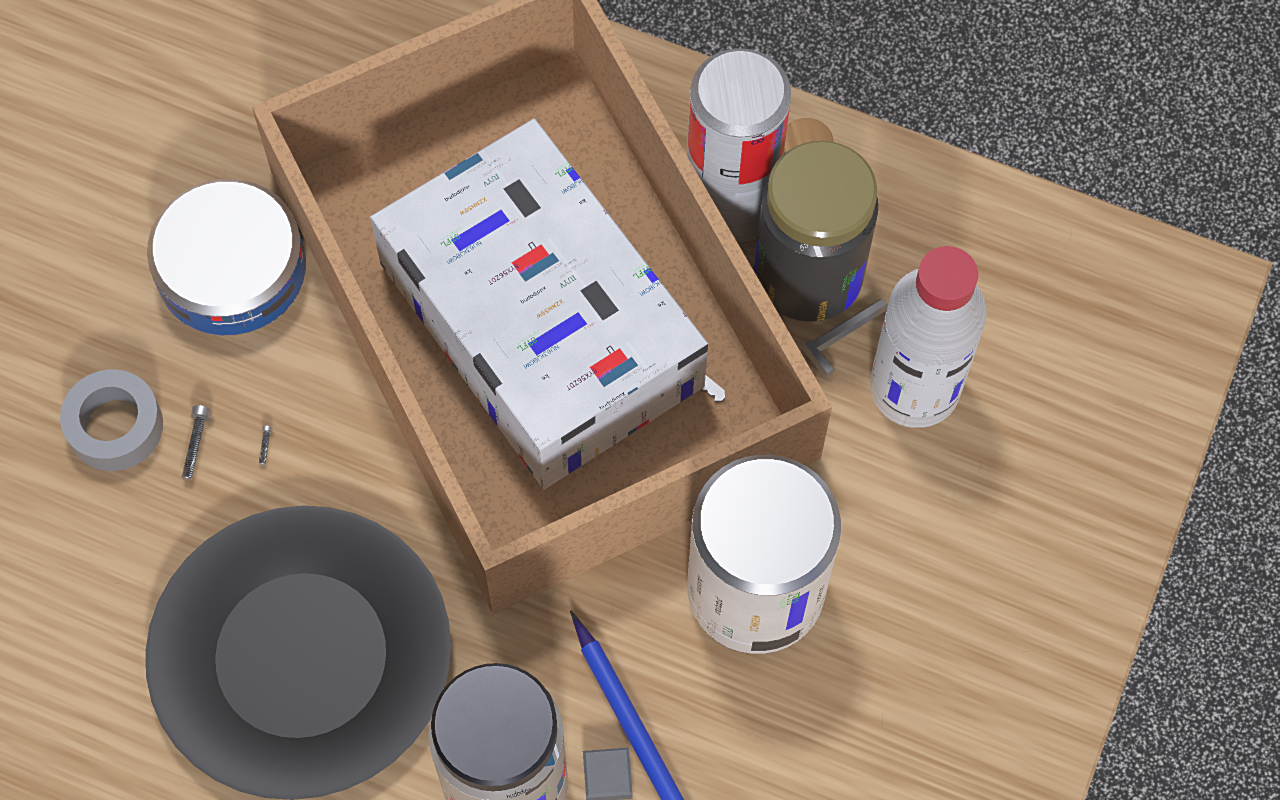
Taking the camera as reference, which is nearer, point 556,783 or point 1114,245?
point 556,783

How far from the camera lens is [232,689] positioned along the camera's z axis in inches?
48.33

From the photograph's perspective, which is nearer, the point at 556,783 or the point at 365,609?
the point at 556,783

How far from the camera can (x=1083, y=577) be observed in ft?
4.129

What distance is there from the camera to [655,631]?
124.5 centimetres

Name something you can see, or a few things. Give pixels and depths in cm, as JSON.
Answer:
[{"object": "jar", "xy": [498, 737], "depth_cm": 109.4}]

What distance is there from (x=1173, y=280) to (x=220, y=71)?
1.863ft

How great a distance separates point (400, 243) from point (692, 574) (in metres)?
0.242

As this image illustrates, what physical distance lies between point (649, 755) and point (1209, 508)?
966 millimetres

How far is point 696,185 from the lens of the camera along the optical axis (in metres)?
1.264

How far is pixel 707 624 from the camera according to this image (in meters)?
1.227

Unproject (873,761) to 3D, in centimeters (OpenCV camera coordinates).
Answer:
(12.2, 18.9, 121.9)

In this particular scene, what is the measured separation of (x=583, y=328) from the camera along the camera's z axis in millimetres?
1240

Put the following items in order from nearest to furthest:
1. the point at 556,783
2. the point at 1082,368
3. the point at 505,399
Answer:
the point at 556,783
the point at 505,399
the point at 1082,368

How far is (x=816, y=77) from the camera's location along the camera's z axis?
219.9cm

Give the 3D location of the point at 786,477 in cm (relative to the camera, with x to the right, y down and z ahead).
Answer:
(7.3, 3.9, 116.2)

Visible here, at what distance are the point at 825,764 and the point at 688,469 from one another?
0.563 ft

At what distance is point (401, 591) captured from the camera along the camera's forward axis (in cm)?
124.2
